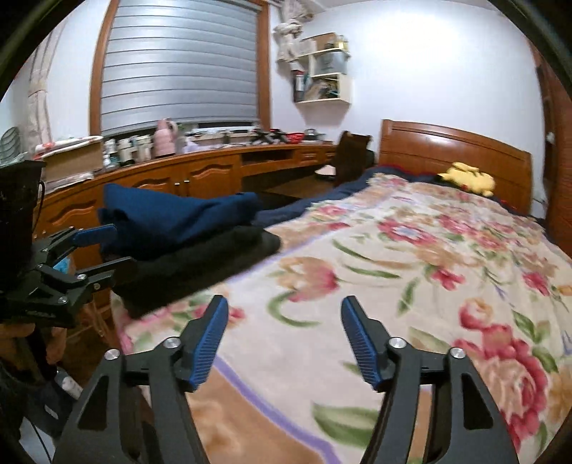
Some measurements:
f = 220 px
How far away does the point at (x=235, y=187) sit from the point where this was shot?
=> About 49.4 in.
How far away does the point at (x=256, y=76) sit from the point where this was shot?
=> About 60.8 in.
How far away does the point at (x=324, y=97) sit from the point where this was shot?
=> About 68.2 in.
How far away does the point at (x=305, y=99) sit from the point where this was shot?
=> About 72.7 in.
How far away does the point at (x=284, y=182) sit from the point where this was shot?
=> About 64.6 in.
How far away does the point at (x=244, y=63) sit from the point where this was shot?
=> About 55.6 in.
